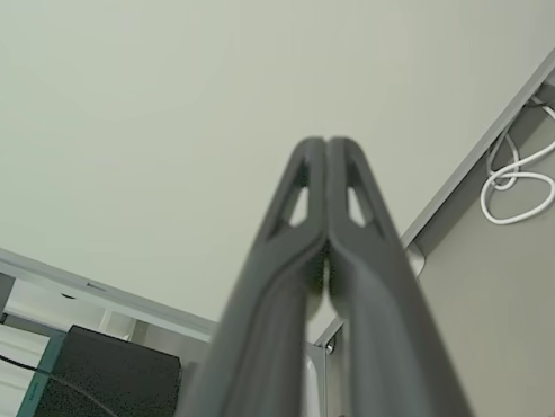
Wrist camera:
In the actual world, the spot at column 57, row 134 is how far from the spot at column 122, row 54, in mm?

Approx. 171 mm

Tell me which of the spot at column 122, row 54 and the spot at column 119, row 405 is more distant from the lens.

The spot at column 119, row 405

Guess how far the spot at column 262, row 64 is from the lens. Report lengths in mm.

Approx. 754 mm

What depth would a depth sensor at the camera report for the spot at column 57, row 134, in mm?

Approx. 835 mm

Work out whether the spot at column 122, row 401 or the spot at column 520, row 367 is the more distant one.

The spot at column 122, row 401

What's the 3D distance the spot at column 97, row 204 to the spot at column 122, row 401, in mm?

Approx. 1574 mm

